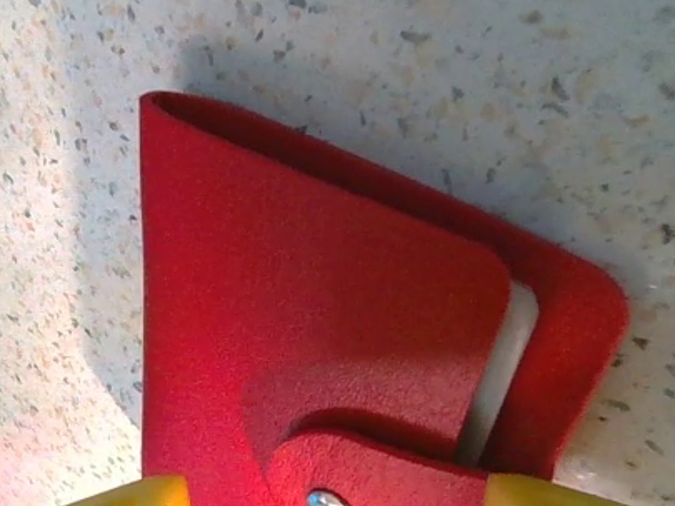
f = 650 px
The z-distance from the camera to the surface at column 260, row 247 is 4.1in.
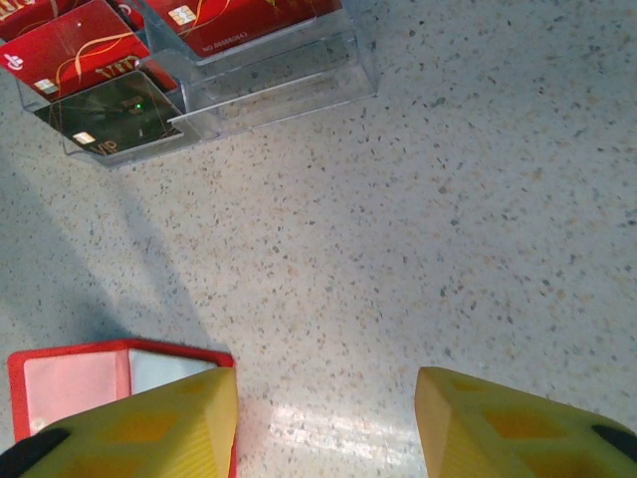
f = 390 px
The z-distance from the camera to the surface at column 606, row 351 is 7.0in.
